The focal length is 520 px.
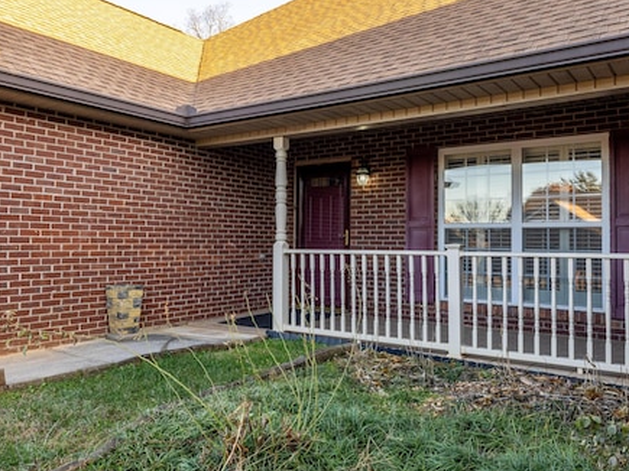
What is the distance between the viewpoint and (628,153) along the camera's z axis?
5487 mm

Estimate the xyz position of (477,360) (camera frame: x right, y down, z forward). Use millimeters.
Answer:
(1478, 1128, 4857)

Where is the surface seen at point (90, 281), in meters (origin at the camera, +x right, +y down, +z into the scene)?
(-2.60, 0.52, 5.96)

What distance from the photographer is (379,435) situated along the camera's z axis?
9.60 feet

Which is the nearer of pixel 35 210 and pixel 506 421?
pixel 506 421

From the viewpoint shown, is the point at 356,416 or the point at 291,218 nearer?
the point at 356,416

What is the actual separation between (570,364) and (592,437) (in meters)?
1.39

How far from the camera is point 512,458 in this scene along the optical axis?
2.61m

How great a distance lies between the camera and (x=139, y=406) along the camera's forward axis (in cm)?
362

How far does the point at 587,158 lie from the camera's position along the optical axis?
5.82 metres

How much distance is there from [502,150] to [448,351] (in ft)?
8.95

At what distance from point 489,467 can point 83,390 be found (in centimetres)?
299

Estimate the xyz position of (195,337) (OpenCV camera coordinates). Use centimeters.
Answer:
(-137, 116, 600)

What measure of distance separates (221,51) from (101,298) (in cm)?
494

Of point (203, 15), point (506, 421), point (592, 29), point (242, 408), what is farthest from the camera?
point (203, 15)

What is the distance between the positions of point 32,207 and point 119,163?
3.82 ft

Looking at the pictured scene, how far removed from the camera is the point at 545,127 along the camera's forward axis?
5.99m

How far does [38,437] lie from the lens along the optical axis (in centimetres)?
312

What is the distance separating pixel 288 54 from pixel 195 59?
7.52 ft

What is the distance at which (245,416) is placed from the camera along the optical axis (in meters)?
2.58

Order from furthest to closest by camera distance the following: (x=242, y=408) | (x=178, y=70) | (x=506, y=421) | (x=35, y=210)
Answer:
(x=178, y=70) → (x=35, y=210) → (x=506, y=421) → (x=242, y=408)

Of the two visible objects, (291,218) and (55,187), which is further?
(291,218)

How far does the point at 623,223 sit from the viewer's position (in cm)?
548
